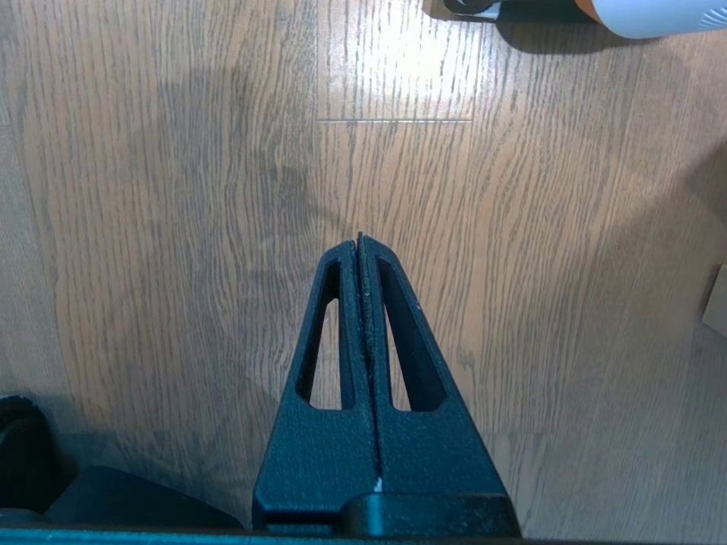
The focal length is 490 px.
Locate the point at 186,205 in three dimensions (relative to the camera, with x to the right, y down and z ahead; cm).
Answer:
(-15.4, -5.8, 40.8)

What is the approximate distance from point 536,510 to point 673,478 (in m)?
0.157

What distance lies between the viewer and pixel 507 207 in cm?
43.9

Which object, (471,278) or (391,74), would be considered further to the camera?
(471,278)

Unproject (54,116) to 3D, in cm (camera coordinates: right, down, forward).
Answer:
(-25.2, -12.8, 37.2)

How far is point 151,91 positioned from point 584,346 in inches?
18.13

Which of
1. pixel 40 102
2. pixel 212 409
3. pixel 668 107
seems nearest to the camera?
pixel 40 102

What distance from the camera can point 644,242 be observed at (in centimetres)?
46.8

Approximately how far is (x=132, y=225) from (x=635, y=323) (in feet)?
1.592

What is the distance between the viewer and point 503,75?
401mm

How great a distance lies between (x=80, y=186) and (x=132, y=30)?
0.135 metres

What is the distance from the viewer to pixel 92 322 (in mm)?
437

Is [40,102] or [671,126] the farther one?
[671,126]

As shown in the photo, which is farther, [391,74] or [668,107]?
[668,107]

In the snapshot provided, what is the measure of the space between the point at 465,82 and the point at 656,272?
0.851 ft

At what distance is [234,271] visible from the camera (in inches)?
17.01

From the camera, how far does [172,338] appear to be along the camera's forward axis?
1.476 ft

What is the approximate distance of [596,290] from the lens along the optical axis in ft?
1.571

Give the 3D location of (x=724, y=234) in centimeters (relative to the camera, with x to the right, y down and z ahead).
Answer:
(32.9, -3.5, 47.3)

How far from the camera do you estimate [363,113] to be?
39.7 centimetres

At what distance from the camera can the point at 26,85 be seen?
1.187 ft

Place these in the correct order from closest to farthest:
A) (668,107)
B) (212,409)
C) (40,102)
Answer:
(40,102) → (668,107) → (212,409)

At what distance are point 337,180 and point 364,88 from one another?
3.00 inches
